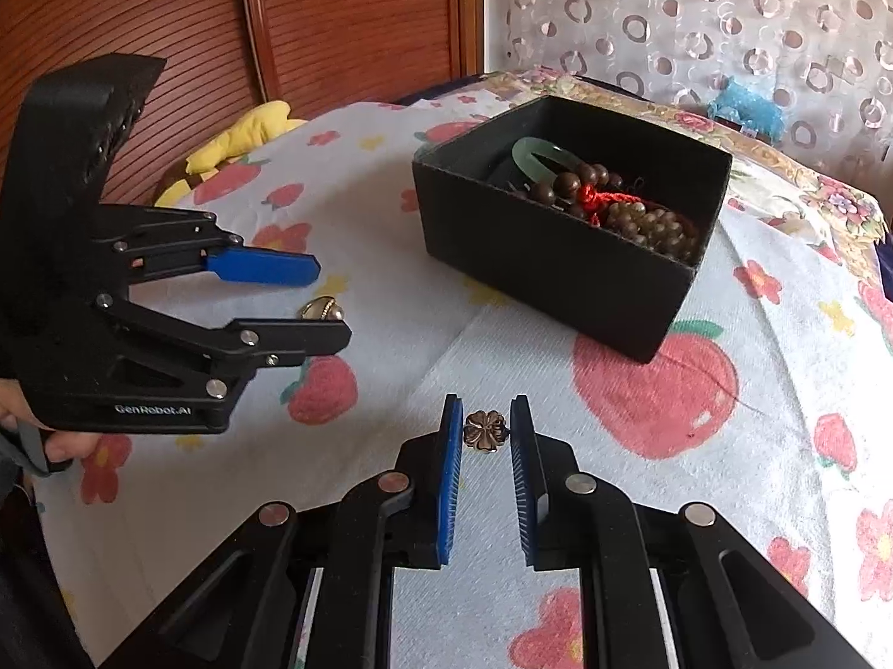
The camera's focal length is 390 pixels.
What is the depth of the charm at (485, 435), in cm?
12.4
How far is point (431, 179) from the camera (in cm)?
16.3
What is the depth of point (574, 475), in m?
0.081
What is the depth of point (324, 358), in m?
0.164
